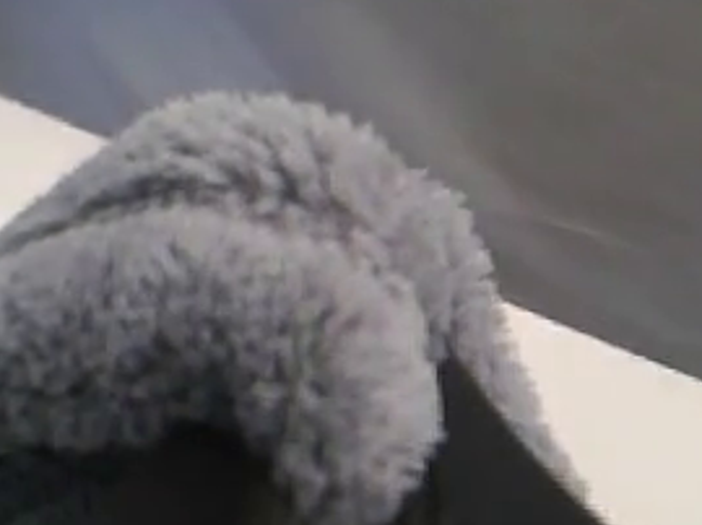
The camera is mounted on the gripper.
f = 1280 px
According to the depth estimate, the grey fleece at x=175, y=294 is 97 millimeters from the camera.
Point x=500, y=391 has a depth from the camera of 111 millimeters.
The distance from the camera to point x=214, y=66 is 1035 millimeters.
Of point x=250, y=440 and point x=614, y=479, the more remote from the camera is point x=614, y=479.
